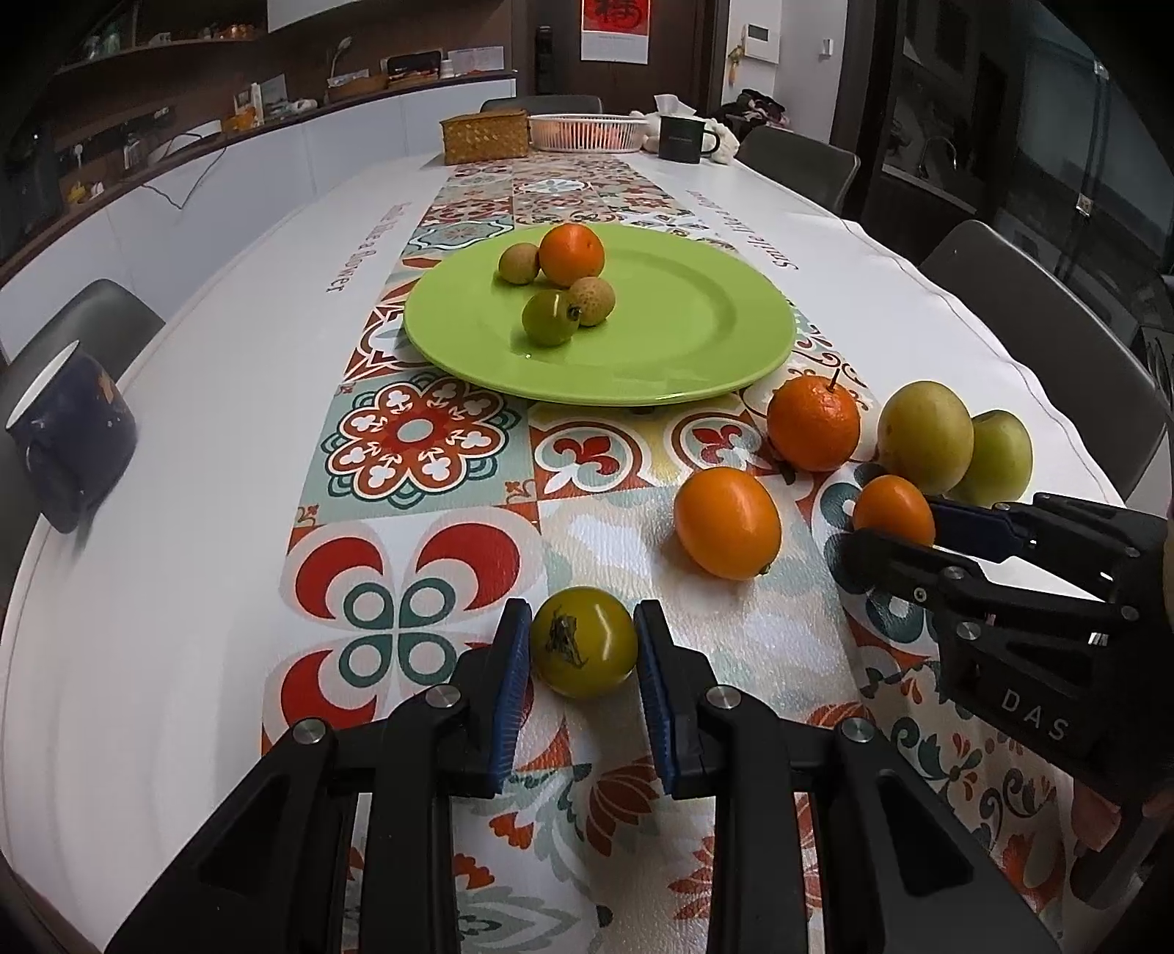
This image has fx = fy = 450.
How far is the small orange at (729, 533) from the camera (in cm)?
13.7
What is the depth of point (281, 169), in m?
1.03
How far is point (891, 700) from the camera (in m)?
0.11
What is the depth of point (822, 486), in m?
0.17
